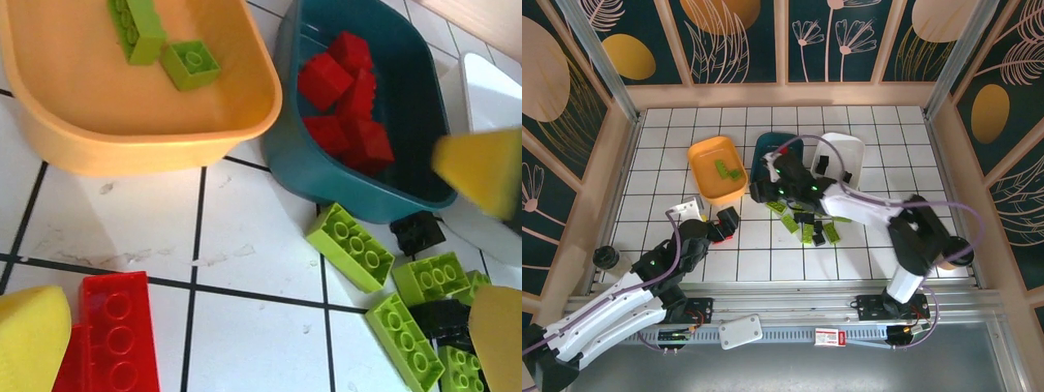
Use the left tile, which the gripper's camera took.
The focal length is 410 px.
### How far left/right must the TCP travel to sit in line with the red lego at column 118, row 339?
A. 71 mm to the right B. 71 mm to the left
B

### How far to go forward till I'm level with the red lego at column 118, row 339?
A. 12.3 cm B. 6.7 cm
B

